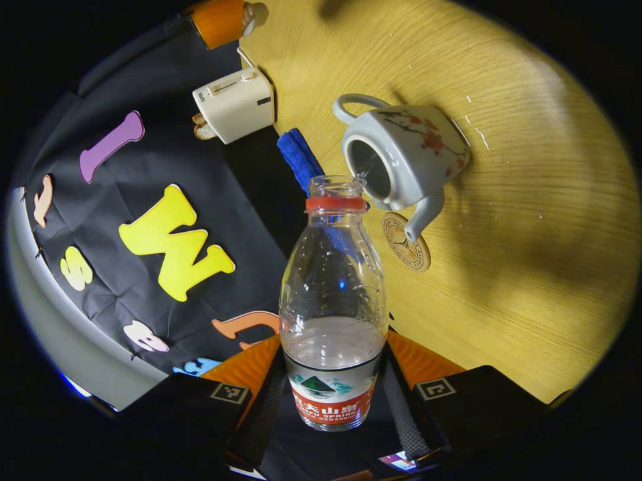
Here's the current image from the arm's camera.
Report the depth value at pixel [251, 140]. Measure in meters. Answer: 0.533 m.
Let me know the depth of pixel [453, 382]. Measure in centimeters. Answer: 5.9 cm.
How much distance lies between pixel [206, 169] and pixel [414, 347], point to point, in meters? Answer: 0.639 m.
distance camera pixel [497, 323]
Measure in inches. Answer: 6.9 in.
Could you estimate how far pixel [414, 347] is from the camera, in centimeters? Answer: 10.5 cm.
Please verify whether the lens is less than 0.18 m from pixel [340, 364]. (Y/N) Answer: Y.
